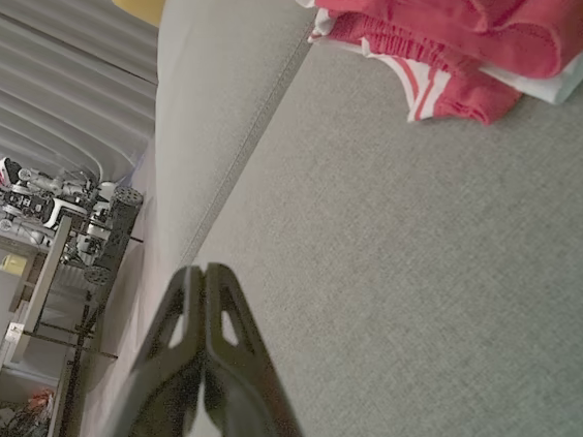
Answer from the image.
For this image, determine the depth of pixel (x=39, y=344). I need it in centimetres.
241.8 centimetres.
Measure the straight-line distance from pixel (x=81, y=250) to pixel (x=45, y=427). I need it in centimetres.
99.7 centimetres.
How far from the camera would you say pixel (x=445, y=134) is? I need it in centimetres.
24.7 centimetres.
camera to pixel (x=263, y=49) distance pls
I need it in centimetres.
64.4 centimetres.
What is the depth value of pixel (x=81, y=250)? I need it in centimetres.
282.8 centimetres.
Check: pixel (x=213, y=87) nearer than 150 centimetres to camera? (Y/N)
Y.
